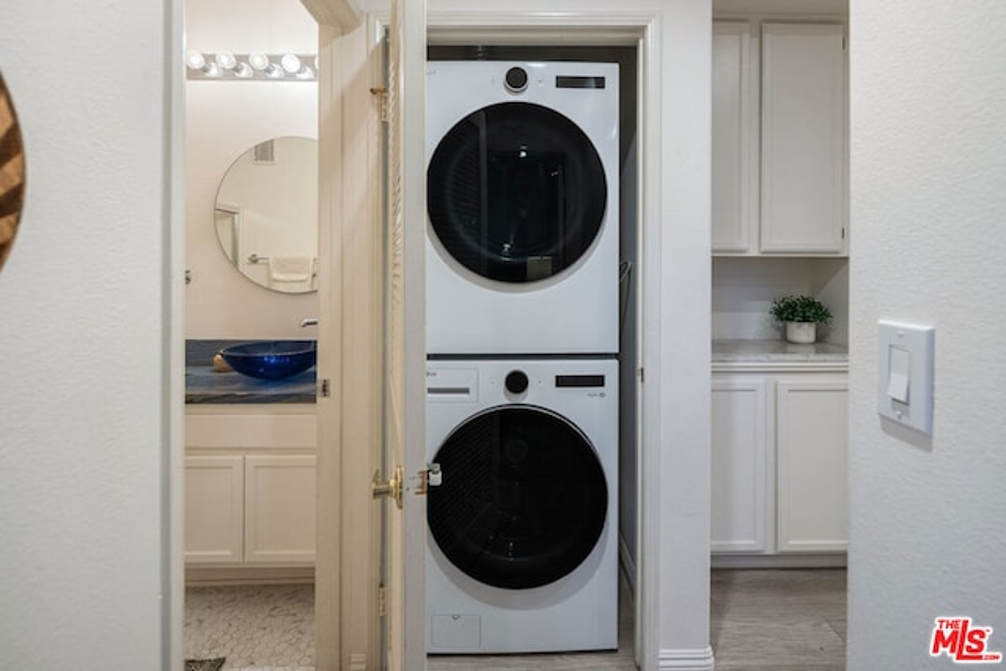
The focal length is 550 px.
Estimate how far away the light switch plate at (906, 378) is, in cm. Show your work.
Opposite edges: (906, 322), (906, 427)
Real size ≈ 10.9 cm
Apparent size = 427 - 322 = 105 px
Depth = focal length * real size / apparent size = 550 * 10.9 / 105 = 57.1 cm
